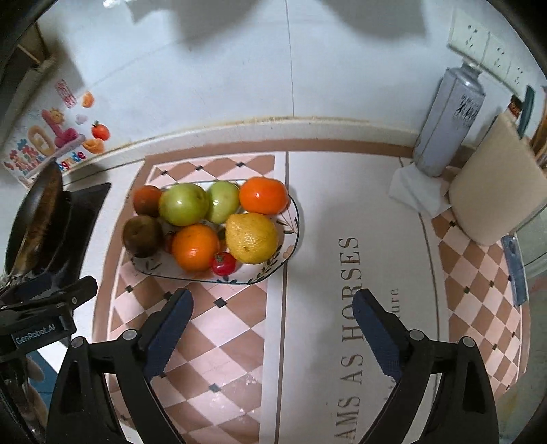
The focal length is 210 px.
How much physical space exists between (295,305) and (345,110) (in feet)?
1.108

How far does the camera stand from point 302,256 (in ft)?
0.918

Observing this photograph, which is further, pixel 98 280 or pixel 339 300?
pixel 98 280

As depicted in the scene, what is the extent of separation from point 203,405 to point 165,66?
51.3 cm

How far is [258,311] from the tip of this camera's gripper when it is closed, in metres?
0.141

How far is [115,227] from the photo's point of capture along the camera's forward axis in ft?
1.102

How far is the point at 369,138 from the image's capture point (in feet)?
1.183

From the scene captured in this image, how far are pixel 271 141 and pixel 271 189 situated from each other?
183mm

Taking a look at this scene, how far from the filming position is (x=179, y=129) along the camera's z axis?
1.218ft

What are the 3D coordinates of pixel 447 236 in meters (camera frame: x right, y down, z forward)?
(0.293, 0.007, 0.265)

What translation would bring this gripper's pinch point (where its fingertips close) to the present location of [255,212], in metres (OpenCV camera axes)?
(-0.022, -0.061, 0.128)

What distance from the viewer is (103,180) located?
415 mm

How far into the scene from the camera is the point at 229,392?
0.677 ft

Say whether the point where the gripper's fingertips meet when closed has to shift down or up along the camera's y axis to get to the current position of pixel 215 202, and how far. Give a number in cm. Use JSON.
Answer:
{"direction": "up", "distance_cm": 7.4}

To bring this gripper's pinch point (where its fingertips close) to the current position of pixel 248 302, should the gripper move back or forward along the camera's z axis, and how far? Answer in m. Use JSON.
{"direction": "forward", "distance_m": 0.130}

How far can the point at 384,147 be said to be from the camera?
360 mm

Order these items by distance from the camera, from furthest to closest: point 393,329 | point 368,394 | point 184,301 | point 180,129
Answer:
point 180,129, point 368,394, point 184,301, point 393,329

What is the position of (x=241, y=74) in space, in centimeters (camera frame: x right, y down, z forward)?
(-5.0, -25.4, 26.9)

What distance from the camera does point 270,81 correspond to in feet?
0.924

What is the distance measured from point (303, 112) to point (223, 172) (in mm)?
185

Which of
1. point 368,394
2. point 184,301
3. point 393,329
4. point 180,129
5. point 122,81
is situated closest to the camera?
point 393,329

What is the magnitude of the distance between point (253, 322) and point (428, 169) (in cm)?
40.1

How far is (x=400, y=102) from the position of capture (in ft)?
0.915

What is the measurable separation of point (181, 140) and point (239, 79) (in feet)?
0.595

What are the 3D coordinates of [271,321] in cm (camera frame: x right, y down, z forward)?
(-0.1, 11.1, 24.6)

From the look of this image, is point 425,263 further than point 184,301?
Yes

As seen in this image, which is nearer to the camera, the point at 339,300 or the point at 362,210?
the point at 339,300
